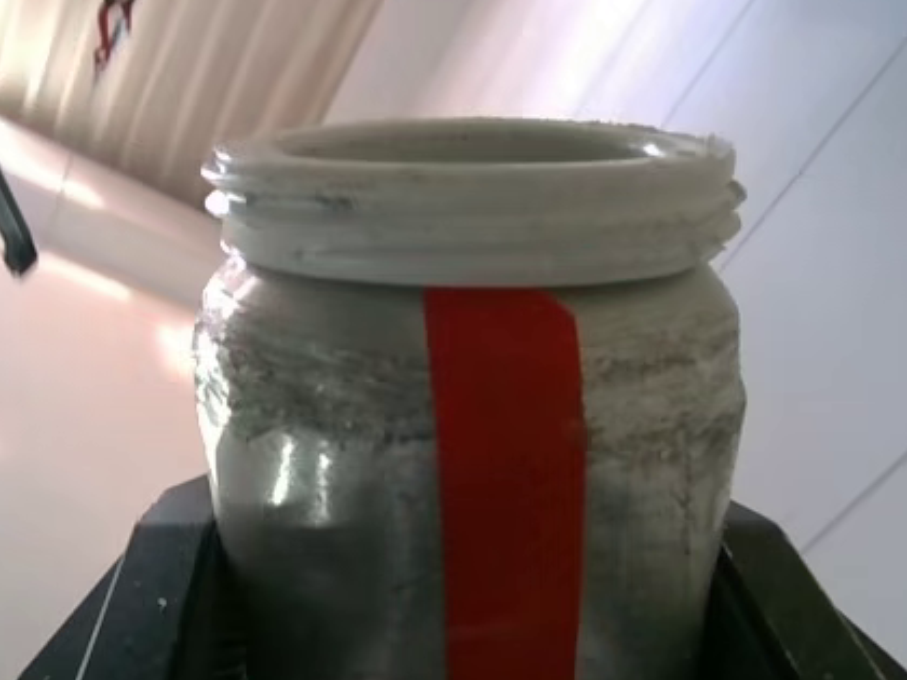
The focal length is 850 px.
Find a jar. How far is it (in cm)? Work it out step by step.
Position in the image: (342, 547)
Endpoints: (219, 526), (724, 526)
Apparent span = 724 - 219 = 505 px
True span ≈ 4.2 cm
Depth = focal length · true span / apparent span = 850 · 4.2 / 505 = 7.1 cm
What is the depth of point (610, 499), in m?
0.062
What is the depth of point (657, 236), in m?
0.062
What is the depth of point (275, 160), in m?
0.064
